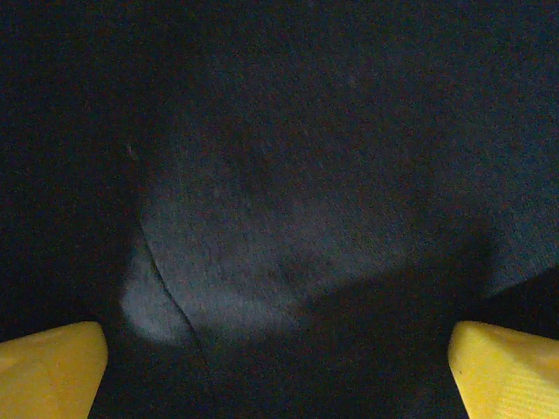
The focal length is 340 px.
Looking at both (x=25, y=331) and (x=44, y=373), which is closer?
(x=44, y=373)

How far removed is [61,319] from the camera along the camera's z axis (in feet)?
0.316

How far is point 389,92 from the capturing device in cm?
8.1

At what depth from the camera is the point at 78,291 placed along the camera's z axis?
0.312ft

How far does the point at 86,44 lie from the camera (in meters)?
0.075

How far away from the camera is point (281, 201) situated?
0.089 m

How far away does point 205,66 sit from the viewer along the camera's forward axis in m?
0.079

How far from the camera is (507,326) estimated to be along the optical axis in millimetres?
94

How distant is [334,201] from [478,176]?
0.122 feet

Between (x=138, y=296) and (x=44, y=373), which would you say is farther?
(x=138, y=296)

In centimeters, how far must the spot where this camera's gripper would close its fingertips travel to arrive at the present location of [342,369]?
2.5

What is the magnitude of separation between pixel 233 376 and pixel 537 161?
4.06 inches

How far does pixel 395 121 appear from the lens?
8.4cm

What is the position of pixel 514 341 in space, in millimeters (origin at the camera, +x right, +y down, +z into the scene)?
(54, 29, 76)

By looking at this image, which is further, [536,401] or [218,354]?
[218,354]

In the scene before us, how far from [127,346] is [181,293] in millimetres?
22

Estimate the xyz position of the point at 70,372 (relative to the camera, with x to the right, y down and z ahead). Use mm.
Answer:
(-47, 37, 78)

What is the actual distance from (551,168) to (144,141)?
0.103 m

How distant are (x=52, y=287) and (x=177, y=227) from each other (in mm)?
40

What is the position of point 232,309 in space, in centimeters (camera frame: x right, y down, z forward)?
(-1.2, 2.8, 9.6)

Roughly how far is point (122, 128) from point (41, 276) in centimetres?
4.8

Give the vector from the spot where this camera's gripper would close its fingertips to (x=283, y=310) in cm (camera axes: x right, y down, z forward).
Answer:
(0.2, -0.7, 0.3)

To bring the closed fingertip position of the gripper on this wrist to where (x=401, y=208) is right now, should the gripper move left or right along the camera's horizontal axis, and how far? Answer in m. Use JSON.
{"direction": "right", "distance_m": 0.033}

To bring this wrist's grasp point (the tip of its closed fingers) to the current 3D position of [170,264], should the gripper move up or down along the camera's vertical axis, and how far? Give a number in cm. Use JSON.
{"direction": "up", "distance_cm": 2.0}

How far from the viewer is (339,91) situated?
8.1 centimetres
